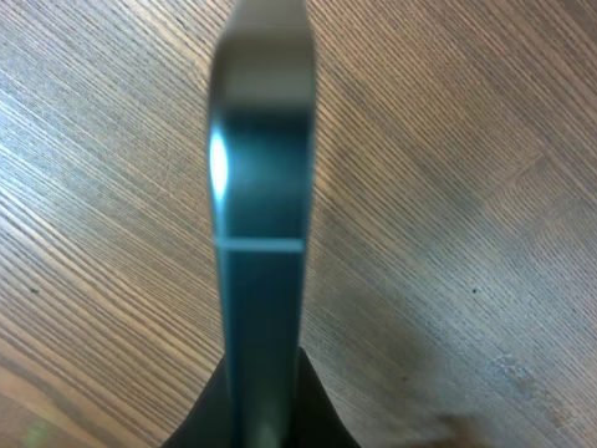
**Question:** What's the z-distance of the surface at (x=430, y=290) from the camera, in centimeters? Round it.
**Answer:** 26 cm.

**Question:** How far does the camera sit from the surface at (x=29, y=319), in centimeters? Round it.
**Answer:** 26 cm.

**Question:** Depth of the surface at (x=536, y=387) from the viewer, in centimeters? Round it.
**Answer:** 29 cm.

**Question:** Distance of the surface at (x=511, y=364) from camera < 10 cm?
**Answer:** No.

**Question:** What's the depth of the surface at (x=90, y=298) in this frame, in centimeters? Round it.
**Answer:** 25 cm.

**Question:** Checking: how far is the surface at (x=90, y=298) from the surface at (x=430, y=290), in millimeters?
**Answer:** 216 mm.

